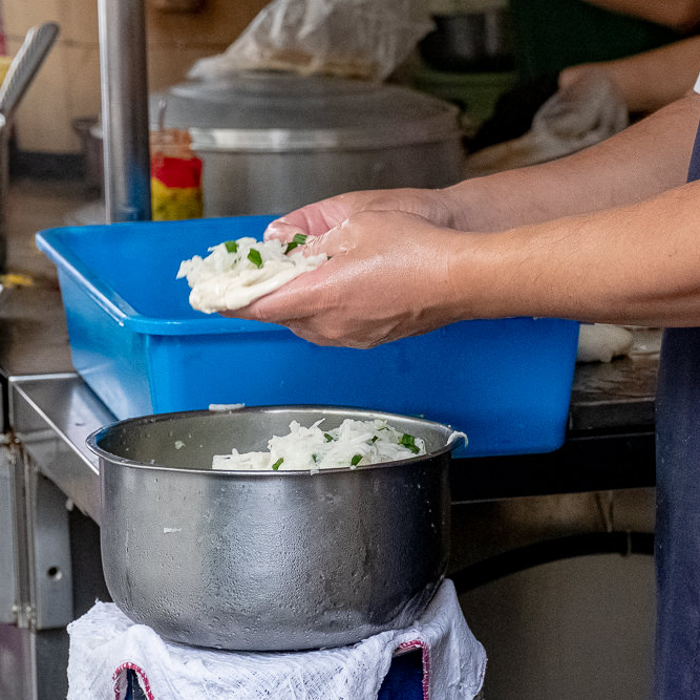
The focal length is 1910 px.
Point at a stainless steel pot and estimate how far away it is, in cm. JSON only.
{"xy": [268, 532], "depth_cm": 129.6}
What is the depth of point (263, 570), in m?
1.299
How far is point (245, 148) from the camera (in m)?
2.049
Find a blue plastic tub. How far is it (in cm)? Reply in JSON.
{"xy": [280, 363], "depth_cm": 152.6}
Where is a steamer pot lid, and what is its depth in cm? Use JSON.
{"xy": [301, 111], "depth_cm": 208.9}
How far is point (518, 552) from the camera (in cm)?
178.4
